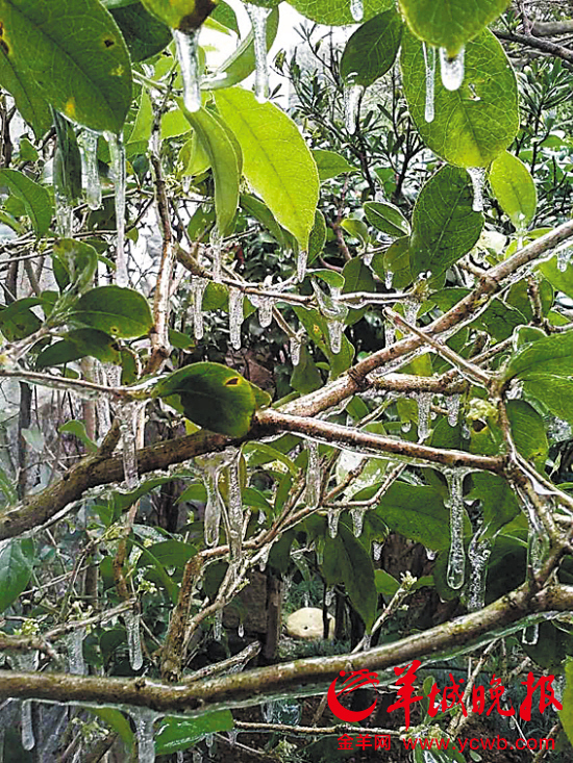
> What is the distance between the camera and the green leaf at pixel x=274, y=160 in cm? Roughly is fine. Answer in JSON.
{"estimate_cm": 60}
> Is it the case that the icicle at pixel x=119, y=204 lies farther from the camera than the hanging ice drop at pixel x=259, y=50? Answer in JSON.
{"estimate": true}
> Give me the direct distance from the hanging ice drop at pixel x=259, y=50 to the green leaf at pixel x=274, y=160. (Unit: cm) Roughly is fine. Answer in JSON.
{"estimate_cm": 12}
> checking depth order, the spot at x=561, y=346 or the spot at x=47, y=74 nearer the camera? Answer in JSON.
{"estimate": "spot at x=47, y=74"}
> At what distance from the camera does the spot at x=496, y=579 appear in cm? Roughly is fine. Answer in JSON.
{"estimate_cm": 78}
> What distance is the spot at x=537, y=583 from the camera at in cm? Roughly is fine. Answer in JSON.
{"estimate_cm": 50}
> how far between the icicle at pixel x=119, y=204 and the spot at x=537, y=583
(Unit: cm) Roughly is fine. Answer in JSON.
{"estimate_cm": 30}
